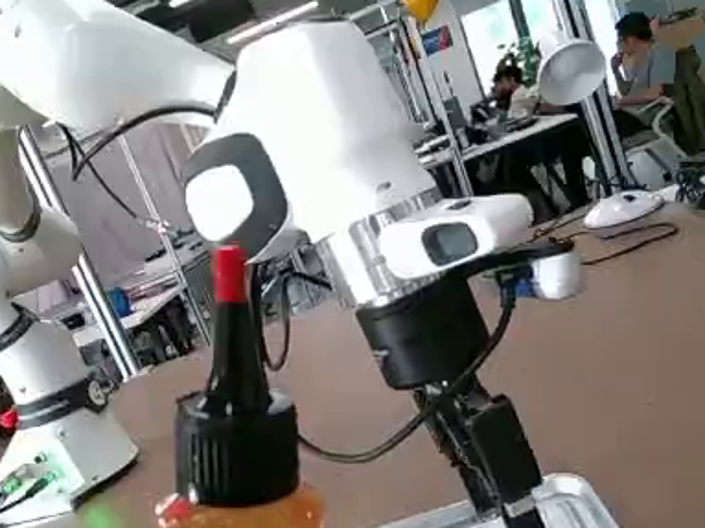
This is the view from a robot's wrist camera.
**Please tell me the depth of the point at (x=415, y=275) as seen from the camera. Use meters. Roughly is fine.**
0.39 meters

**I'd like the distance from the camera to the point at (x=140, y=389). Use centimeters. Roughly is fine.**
147 centimeters

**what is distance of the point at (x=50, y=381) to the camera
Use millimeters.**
933 millimeters

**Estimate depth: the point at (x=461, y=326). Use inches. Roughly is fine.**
16 inches

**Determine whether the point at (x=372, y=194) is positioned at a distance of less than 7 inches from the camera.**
No

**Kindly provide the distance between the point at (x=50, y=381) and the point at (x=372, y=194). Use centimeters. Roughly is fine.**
70 centimeters

